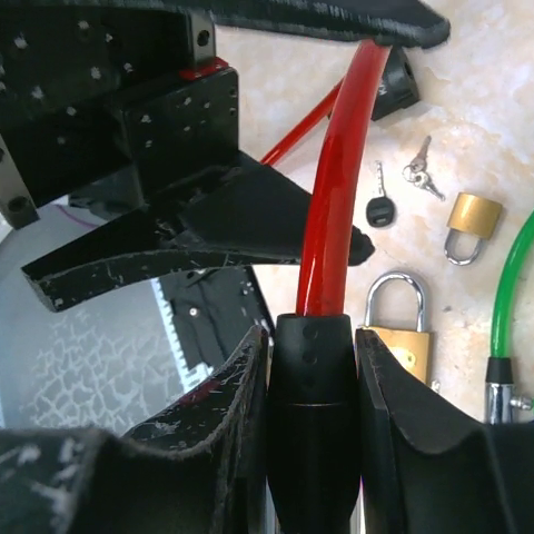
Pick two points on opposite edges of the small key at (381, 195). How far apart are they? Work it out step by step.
Actual size ≈ 6.2 cm
Opposite edges: (381, 162), (381, 227)
Size in pixels = 227 - 162 = 65 px
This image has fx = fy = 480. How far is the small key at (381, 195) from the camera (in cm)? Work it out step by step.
Depth = focal length × actual size / size in pixels = 480 × 6.2 / 65 = 45.8 cm
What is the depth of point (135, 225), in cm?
18.2
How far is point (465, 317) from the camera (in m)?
0.40
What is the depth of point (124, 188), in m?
0.20
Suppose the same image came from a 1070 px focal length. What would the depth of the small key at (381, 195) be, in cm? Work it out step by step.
Depth = focal length × actual size / size in pixels = 1070 × 6.2 / 65 = 102.1 cm
